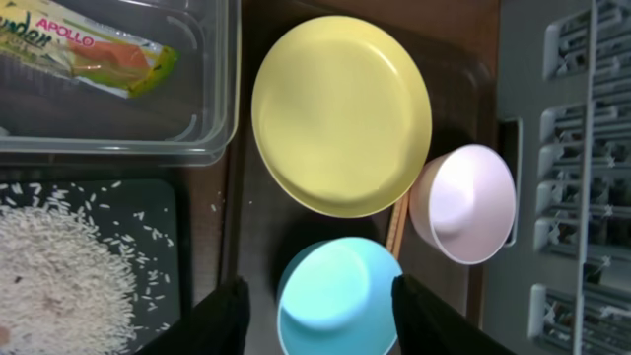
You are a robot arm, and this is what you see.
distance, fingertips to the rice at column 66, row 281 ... 22.5 cm
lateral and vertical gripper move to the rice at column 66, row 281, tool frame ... Left by 17.9 cm, then down by 9.4 cm
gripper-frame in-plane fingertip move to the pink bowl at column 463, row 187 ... Right by 16.6 cm, then down by 9.8 cm
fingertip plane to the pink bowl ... 25.2 cm
